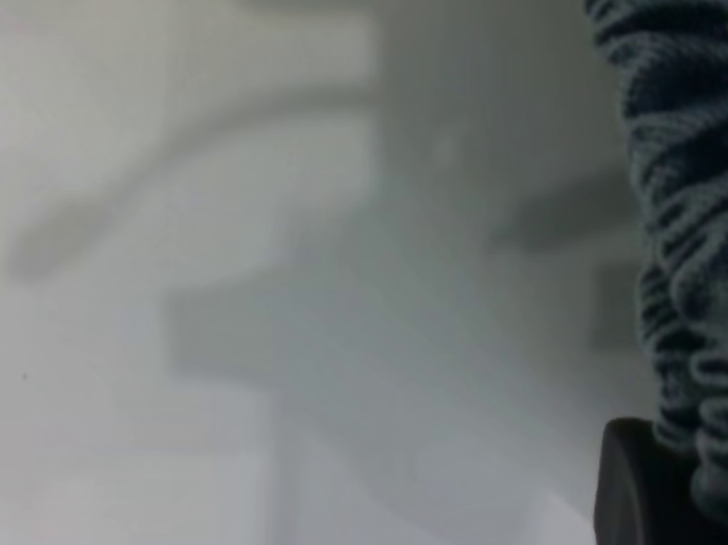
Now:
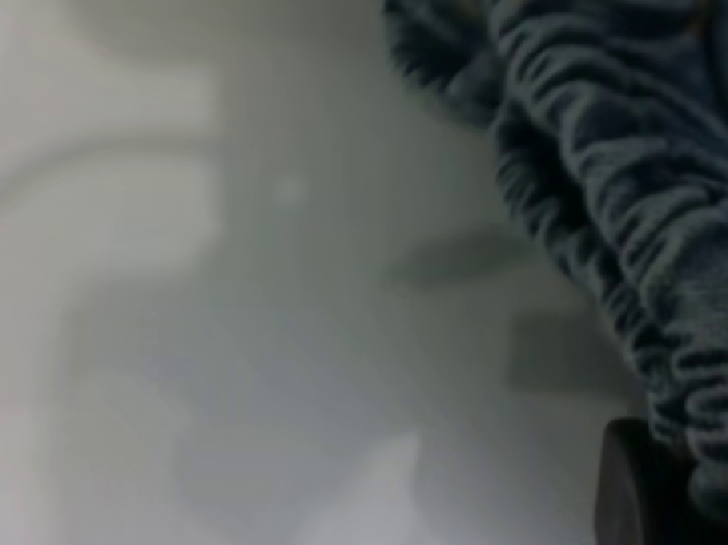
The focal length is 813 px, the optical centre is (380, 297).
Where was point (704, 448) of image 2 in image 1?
on the gripper
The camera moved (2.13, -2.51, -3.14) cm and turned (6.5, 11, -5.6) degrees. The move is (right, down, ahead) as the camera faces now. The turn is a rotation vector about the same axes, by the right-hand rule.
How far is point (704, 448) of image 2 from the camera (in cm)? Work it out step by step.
In image 1: it moves with the camera, so can't triangulate
Depth by eye: about 10.4 cm
